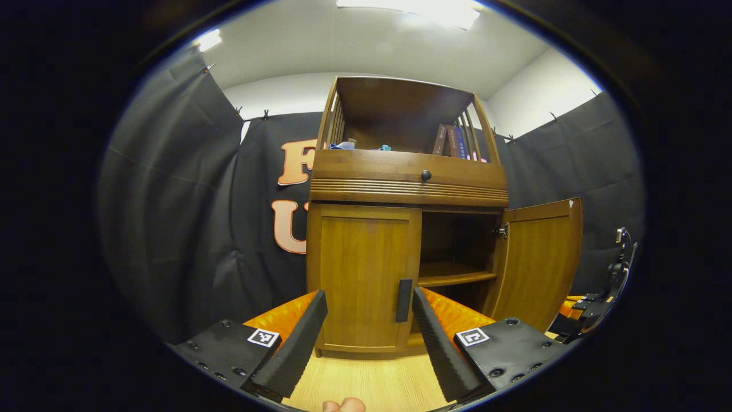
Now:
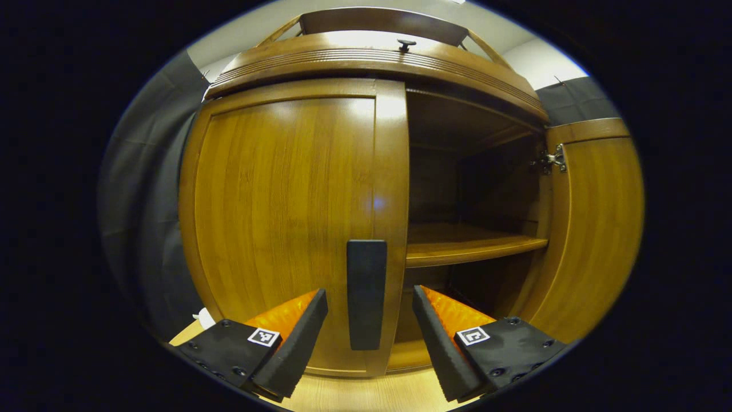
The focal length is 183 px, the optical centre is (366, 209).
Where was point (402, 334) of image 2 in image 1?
[414, 327]
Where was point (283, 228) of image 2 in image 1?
[370, 274]
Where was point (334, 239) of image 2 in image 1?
[390, 278]
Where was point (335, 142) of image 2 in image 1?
[392, 241]
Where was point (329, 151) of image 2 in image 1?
[390, 245]
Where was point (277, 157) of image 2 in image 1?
[368, 247]
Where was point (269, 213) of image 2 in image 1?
[364, 269]
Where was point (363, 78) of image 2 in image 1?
[402, 207]
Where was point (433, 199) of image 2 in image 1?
[437, 245]
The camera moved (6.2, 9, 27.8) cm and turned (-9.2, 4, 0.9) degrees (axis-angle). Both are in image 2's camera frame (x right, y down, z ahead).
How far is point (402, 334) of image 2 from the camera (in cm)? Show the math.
In image 1: (414, 327)
Lens distortion: too large to triangulate
Depth ≈ 33.8 cm
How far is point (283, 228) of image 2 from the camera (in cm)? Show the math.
In image 1: (370, 274)
Lens distortion: too large to triangulate
Depth ≈ 16.3 cm
